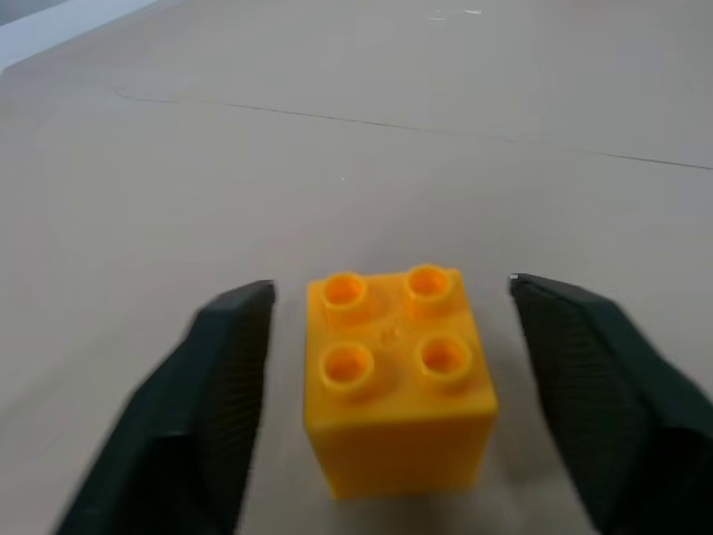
**Question:** Please check if the yellow-orange cube's width goes beyond 2 centimetres. (Y/N)
**Answer:** Y.

**Question:** What distance is the yellow-orange cube from the camera at?
**Answer:** Approximately 7.6 centimetres.

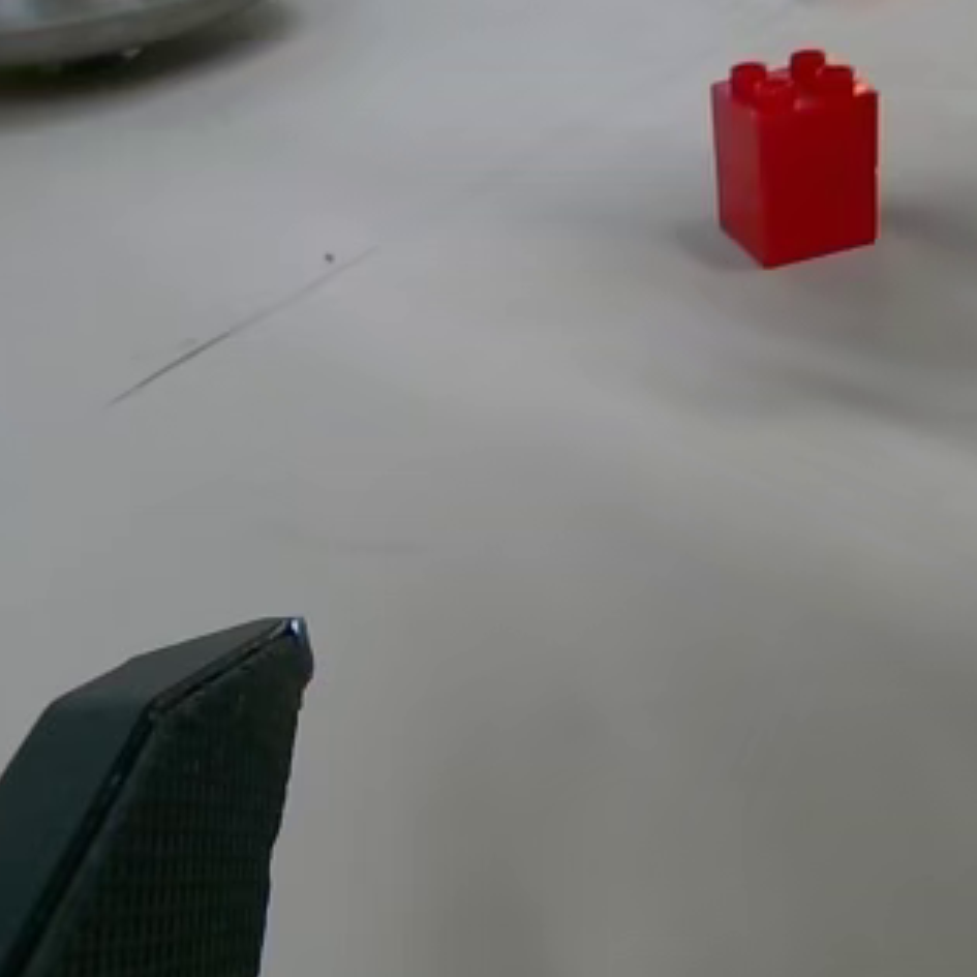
**Question:** Please check if the red cube's width goes beyond 5 centimetres. (Y/N)
**Answer:** N.

**Question:** What distance is the red cube from the camera at?
**Answer:** Approximately 27.2 centimetres.

